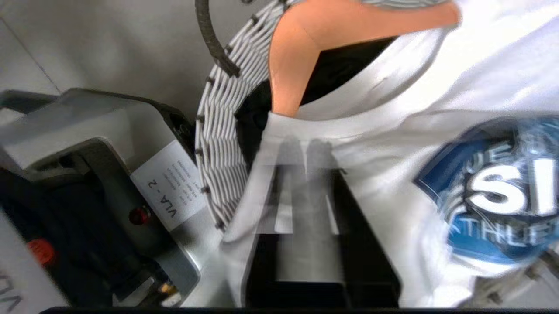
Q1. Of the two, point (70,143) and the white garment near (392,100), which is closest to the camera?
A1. the white garment near (392,100)

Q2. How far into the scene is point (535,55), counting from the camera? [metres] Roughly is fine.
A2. approx. 0.23 m

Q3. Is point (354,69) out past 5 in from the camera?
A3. yes

